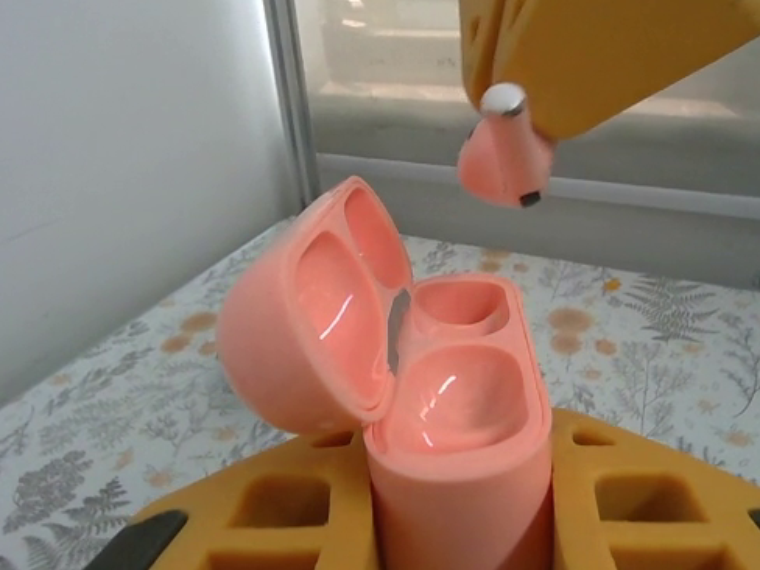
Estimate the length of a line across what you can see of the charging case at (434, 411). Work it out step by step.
Real span ≈ 4.8 cm
Edges: (286, 232), (549, 548)
Apparent span = √((549 - 286)² + (548 - 232)²) = 411 px
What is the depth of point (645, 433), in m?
0.496
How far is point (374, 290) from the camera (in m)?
0.087
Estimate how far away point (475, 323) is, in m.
0.095
